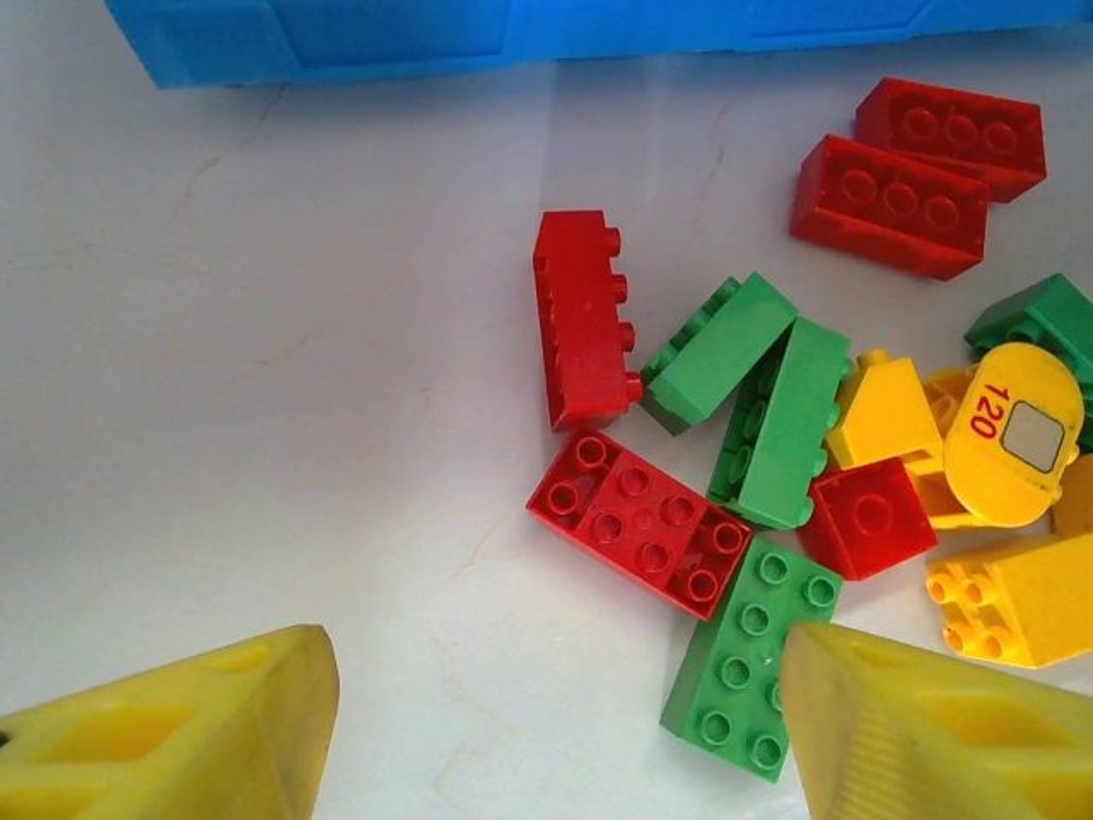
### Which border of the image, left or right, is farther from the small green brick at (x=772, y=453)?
left

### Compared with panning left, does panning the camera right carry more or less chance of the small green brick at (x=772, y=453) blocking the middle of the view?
more

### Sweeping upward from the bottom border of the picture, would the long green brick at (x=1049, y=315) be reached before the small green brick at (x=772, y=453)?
no

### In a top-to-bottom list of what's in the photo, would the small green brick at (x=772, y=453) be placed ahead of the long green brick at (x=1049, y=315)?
no

